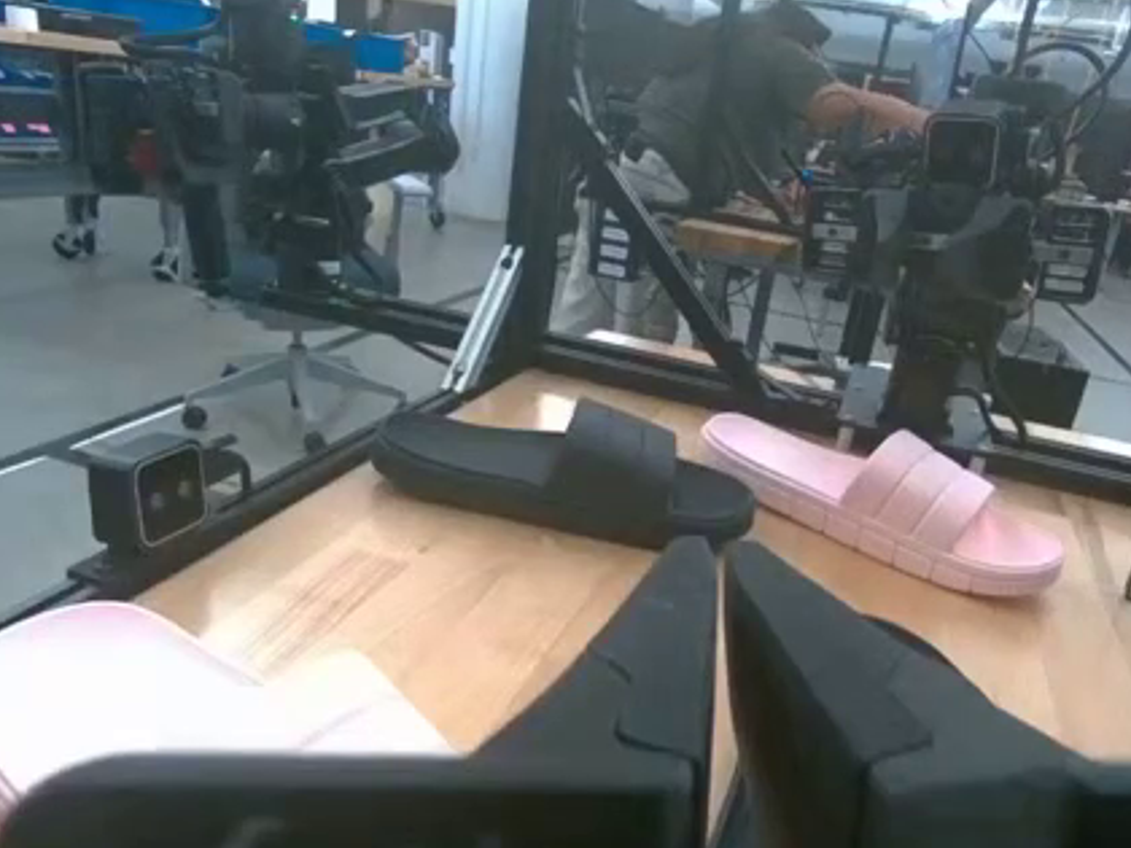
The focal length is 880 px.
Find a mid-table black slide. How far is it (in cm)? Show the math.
Position in the image: (596, 483)
Opposite edges: (383, 423), (754, 504)
Apparent size = sqrt((754 - 383)^2 + (504 - 423)^2) = 380 px
Physical size: about 23.6 cm
Depth = focal length * physical size / apparent size = 880 * 23.6 / 380 = 54.7 cm
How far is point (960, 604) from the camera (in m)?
0.507
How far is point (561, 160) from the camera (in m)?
0.748
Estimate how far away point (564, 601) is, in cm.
45.1
